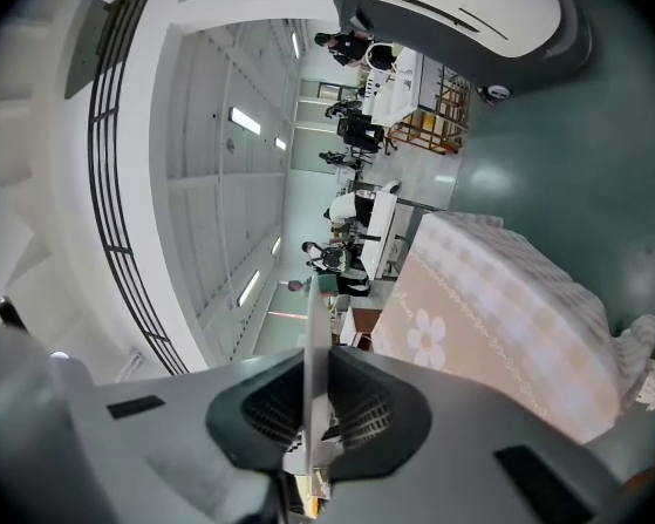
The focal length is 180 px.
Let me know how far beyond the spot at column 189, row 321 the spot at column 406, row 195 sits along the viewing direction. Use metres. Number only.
0.77

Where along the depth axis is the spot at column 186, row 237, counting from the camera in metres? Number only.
1.81

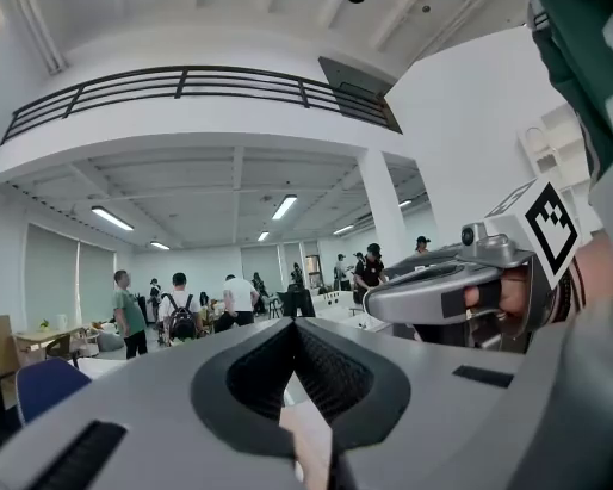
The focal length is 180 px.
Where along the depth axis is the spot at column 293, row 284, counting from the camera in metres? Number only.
3.59

